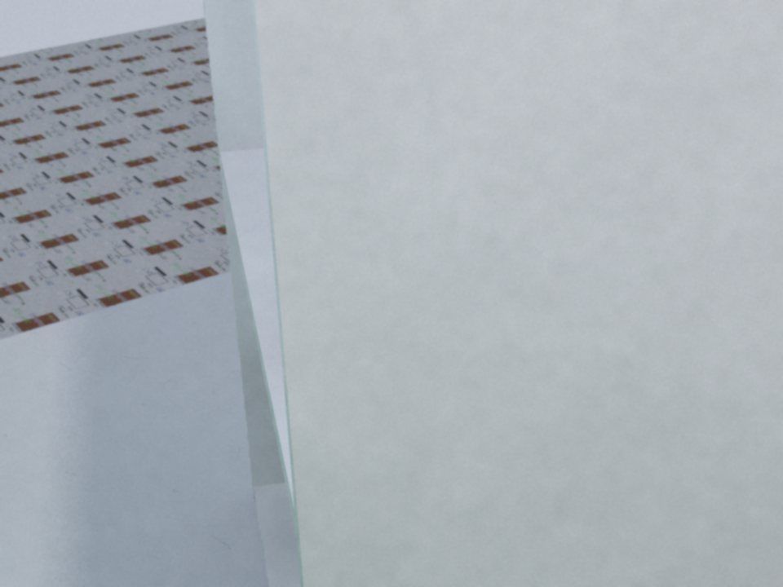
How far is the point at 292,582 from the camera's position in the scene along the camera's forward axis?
0.969 m

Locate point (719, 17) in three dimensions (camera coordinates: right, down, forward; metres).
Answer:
(0.118, -0.099, 0.470)

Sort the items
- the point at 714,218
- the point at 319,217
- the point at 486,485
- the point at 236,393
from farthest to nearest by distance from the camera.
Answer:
the point at 236,393
the point at 486,485
the point at 714,218
the point at 319,217

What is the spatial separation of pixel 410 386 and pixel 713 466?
5.63 inches

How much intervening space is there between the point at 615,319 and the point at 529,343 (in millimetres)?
36

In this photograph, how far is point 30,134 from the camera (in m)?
4.134

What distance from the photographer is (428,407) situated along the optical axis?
0.520 m

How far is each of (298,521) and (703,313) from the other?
0.184m

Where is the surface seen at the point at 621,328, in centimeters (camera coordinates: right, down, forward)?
(9.1, 1.4, 52.1)

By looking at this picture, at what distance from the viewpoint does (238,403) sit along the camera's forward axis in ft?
4.032

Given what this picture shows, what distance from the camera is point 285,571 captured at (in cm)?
98.1

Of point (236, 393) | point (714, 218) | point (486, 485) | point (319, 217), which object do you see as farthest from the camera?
point (236, 393)

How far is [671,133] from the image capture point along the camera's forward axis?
19.18 inches

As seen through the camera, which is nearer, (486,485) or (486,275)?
(486,275)

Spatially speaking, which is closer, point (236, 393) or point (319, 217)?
point (319, 217)

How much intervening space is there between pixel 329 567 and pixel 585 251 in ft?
0.556

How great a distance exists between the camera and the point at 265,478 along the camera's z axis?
1.078 metres

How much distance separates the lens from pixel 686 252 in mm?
511

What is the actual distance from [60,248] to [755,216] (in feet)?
9.873

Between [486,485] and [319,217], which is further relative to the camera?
[486,485]

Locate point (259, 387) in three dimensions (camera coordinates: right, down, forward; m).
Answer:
(-0.104, 0.075, 1.040)

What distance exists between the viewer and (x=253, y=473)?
3.524ft

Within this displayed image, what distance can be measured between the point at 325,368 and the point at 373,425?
34 mm
